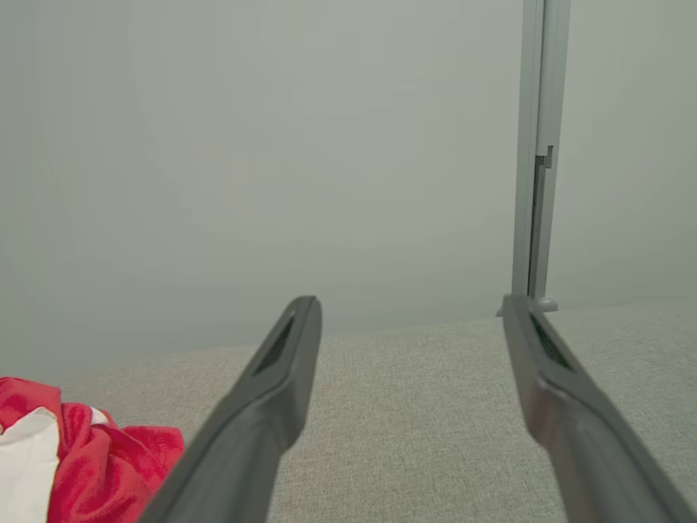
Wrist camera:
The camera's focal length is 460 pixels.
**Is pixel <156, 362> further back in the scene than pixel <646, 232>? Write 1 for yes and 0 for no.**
0

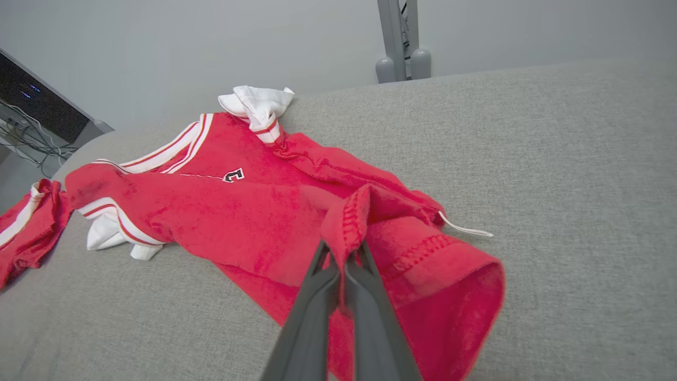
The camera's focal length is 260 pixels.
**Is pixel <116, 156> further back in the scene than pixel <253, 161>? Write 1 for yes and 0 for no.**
1

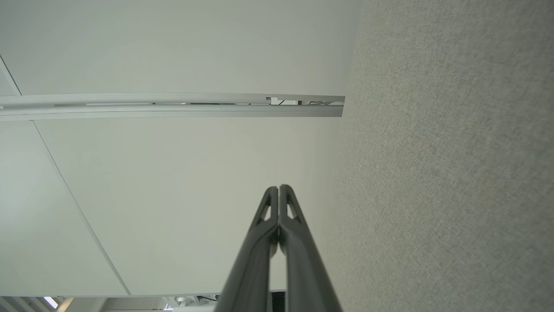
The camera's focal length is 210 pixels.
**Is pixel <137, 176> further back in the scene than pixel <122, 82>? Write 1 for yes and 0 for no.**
1

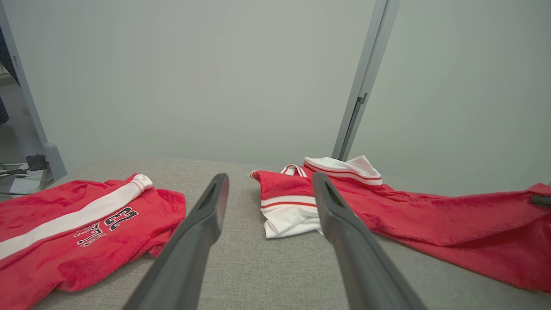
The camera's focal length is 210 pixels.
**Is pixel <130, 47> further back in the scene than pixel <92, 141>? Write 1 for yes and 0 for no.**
0

